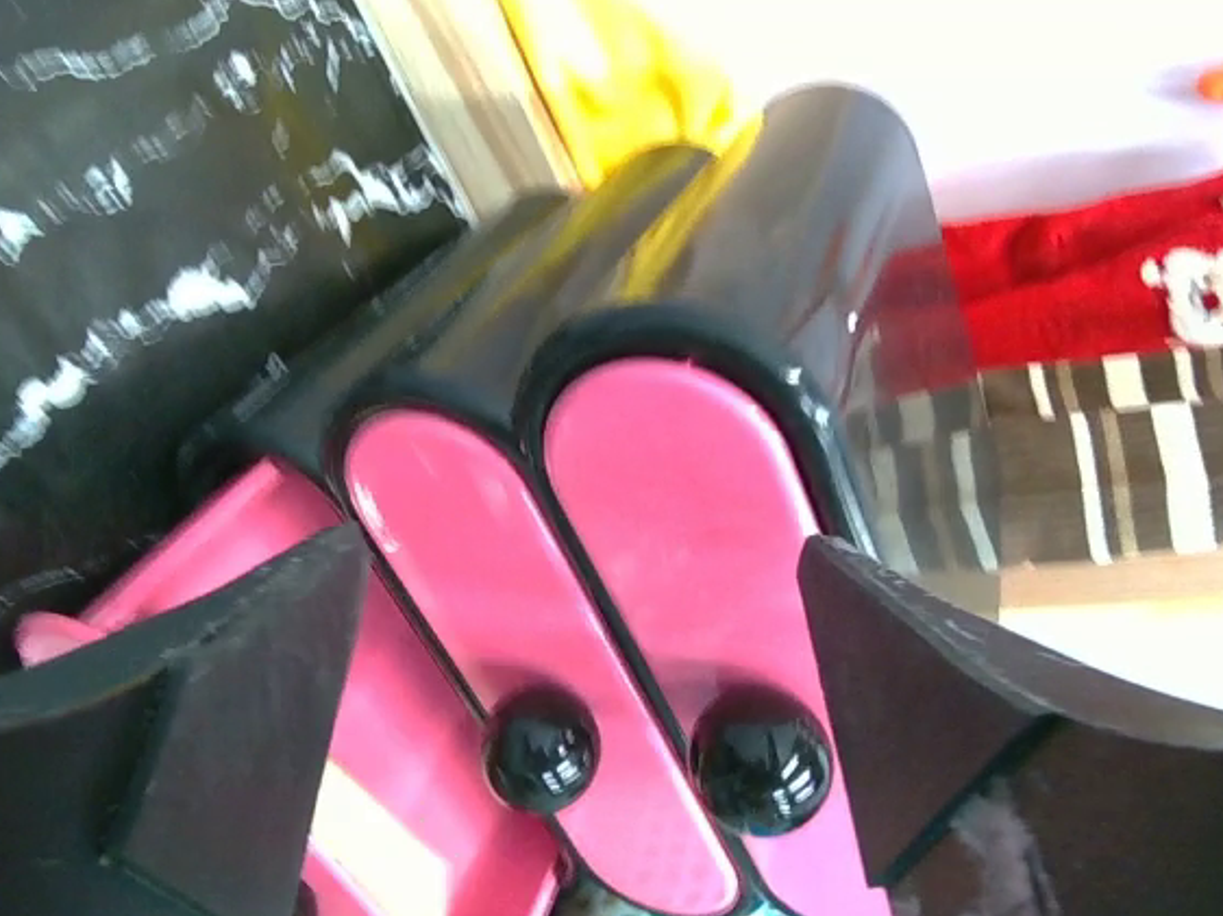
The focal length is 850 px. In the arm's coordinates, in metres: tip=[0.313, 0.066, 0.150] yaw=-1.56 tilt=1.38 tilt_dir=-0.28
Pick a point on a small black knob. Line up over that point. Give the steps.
Small black knob: pixel (760, 756)
Spot straight below the gripper: (133, 618)
Gap right in the image: about 0.051 m
Gap up in the image: about -0.033 m
Image right, in the arm's axes = (cos(yaw), sin(yaw)) = (cos(-1.56), sin(-1.56)) = (0.011, -1.000)
Image up, in the arm's axes = (-sin(yaw), cos(yaw)) = (1.000, 0.011)
Move = gap right * image right + gap up * image up = 0.051 * (0.011, -1.000) + (-0.033) * (1.000, 0.011) = (-0.032, -0.051) m
Goal = tip + move = (0.313, 0.066) + (-0.032, -0.051) = (0.281, 0.015) m
Distance to move = sqrt((-0.032)^2 + (-0.051)^2) = 0.060 m
Lined up already (within 0.02 m)? 0.060 >= 0.02, so no
